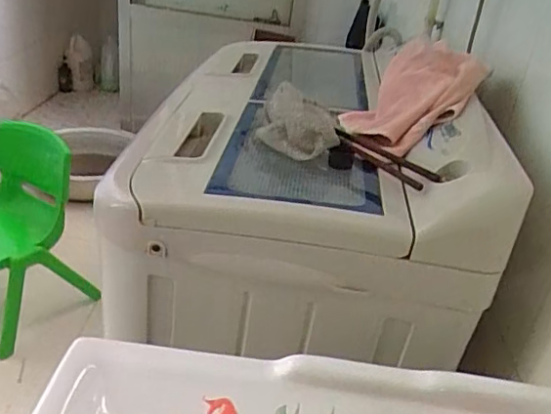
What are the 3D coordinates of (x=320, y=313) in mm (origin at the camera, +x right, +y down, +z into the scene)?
(50, 117, 601)

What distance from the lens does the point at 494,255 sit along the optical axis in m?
0.539

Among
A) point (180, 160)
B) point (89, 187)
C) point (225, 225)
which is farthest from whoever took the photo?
point (89, 187)

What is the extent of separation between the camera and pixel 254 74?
1041mm

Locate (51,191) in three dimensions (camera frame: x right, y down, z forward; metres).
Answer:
(-0.737, -0.050, 1.812)

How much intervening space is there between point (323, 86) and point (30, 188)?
1146 millimetres

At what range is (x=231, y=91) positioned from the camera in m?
0.942

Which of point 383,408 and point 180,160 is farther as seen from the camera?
point 180,160

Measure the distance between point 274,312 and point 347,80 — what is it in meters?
0.671

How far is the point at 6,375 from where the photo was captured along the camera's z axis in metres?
1.558

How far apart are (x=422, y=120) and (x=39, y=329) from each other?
1.492 m

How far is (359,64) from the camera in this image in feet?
3.918

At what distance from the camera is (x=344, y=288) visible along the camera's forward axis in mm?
576

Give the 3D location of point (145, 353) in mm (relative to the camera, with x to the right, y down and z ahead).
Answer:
(-119, 134, 504)

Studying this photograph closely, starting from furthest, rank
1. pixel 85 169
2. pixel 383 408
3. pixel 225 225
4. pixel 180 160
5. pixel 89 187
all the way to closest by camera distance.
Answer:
pixel 85 169 > pixel 89 187 > pixel 180 160 > pixel 225 225 > pixel 383 408

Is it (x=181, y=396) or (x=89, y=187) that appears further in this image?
(x=89, y=187)

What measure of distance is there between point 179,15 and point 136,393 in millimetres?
2176

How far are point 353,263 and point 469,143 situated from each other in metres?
0.201

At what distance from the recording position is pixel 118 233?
59.5cm

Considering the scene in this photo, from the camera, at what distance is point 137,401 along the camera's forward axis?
0.475m

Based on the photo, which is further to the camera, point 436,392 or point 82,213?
point 82,213

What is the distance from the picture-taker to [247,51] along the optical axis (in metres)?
1.144

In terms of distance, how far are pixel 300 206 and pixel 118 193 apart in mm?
201
